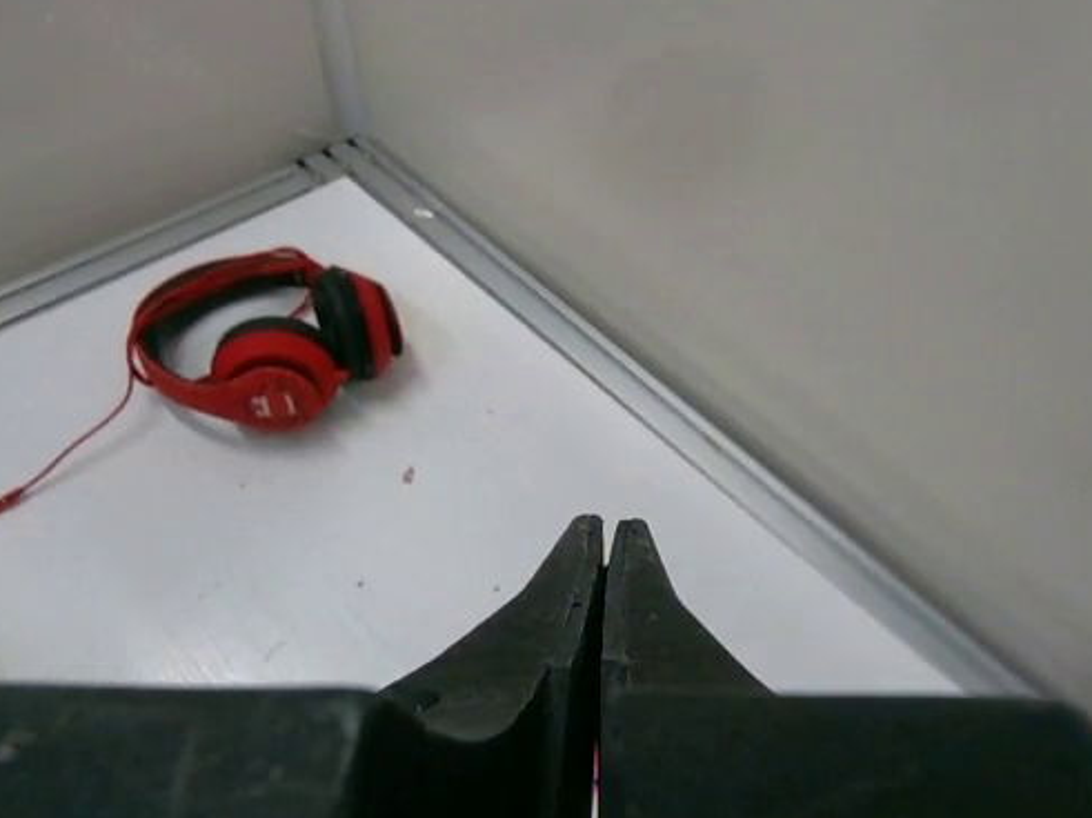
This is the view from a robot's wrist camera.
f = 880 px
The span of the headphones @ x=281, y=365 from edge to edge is 18 cm.
